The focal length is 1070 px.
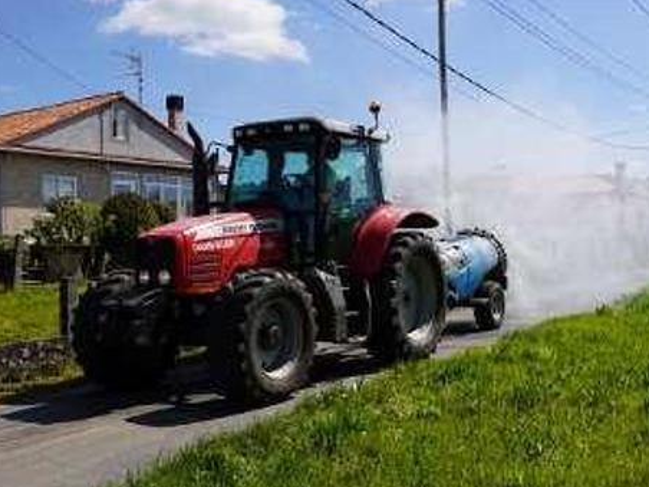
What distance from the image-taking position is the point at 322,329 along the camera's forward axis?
10779mm

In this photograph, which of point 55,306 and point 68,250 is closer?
point 55,306

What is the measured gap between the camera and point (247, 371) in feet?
30.6

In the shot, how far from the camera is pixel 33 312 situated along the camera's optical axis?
680 inches

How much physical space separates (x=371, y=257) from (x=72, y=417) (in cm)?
366

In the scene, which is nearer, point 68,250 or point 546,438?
point 546,438

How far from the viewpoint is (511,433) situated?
6.67m

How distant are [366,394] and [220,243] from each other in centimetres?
250

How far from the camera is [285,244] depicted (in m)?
11.1

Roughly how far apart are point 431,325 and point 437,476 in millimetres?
6941

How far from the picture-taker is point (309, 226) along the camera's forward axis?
11199 mm

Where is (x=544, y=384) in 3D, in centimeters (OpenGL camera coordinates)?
(173, -110, -831)

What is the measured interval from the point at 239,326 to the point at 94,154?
25087 millimetres

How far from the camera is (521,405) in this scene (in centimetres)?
763

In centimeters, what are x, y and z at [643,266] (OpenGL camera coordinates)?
(1143, -82, -3788)

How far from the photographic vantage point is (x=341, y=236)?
1152 centimetres

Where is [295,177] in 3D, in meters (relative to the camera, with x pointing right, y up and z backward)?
(-0.31, 0.70, -11.36)

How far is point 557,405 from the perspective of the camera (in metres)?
7.50

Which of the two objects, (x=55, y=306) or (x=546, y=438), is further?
(x=55, y=306)

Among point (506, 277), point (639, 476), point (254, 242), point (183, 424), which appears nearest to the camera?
point (639, 476)

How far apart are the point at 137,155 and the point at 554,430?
97.4ft

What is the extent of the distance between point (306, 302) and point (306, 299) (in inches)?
1.1

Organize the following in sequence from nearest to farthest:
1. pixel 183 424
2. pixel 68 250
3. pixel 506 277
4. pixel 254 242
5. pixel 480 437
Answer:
1. pixel 480 437
2. pixel 183 424
3. pixel 254 242
4. pixel 506 277
5. pixel 68 250
